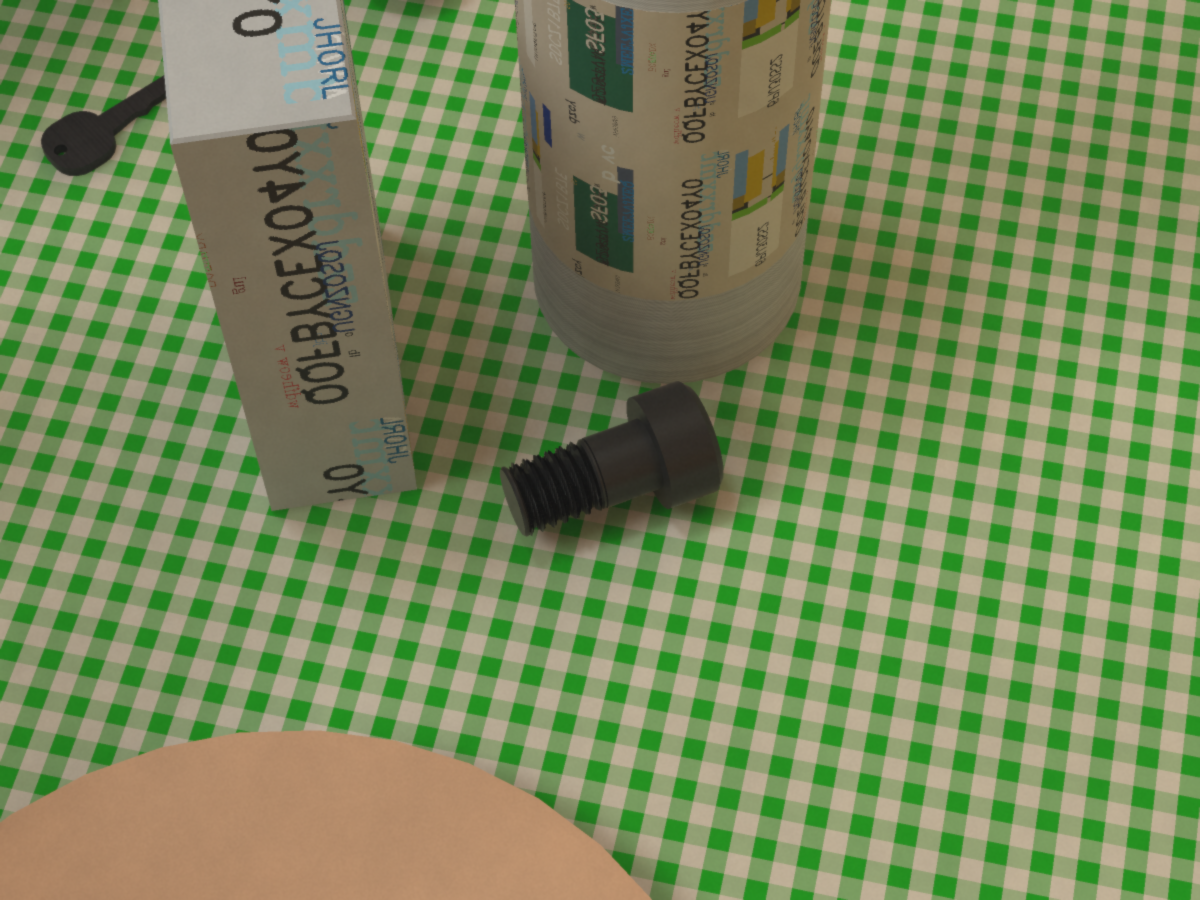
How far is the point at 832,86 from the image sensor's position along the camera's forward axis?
68.3cm

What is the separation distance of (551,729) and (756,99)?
165mm

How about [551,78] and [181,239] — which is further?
[181,239]

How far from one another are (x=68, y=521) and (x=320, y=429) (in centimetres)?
8.1

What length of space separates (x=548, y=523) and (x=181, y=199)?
0.518 feet

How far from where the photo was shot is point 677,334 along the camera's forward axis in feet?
1.997

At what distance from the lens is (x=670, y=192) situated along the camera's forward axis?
1.823ft

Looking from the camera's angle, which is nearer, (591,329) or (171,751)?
(171,751)

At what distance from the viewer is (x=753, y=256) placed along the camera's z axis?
0.589 meters

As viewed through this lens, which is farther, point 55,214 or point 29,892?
point 55,214

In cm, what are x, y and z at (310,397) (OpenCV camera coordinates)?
(-7.2, -1.3, 56.6)

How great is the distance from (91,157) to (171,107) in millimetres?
197

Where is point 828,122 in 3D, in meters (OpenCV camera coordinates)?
(0.067, -0.097, 0.676)

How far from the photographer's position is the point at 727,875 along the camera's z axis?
0.556 m

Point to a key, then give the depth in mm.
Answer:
(96, 131), 673 mm

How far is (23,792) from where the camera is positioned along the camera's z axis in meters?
0.570

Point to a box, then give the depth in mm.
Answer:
(290,239), 511 mm

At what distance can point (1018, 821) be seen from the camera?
562 mm

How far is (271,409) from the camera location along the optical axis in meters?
0.568
